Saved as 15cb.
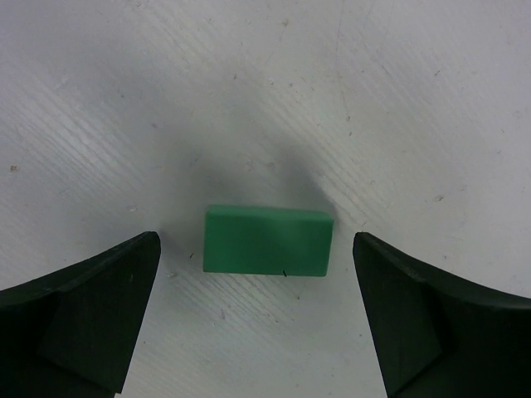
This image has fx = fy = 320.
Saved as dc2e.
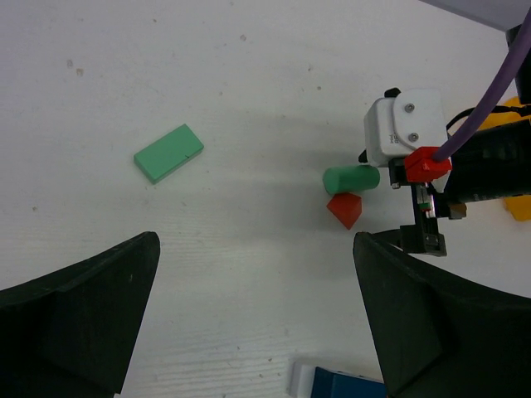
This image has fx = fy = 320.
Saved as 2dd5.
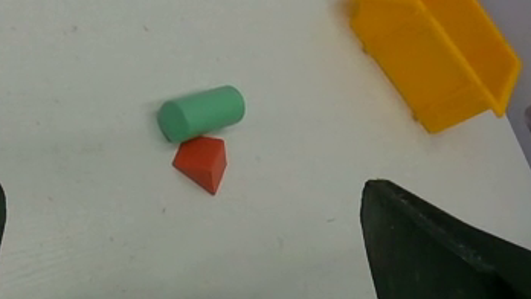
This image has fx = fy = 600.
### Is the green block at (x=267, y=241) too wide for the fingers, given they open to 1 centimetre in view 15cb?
Yes.

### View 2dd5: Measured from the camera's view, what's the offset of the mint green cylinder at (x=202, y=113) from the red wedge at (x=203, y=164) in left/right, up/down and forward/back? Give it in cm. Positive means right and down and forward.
-0.1, -3.4, -0.3

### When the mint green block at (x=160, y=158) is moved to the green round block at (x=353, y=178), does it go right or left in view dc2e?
right

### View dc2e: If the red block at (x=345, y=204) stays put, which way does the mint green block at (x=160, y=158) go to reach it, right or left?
right

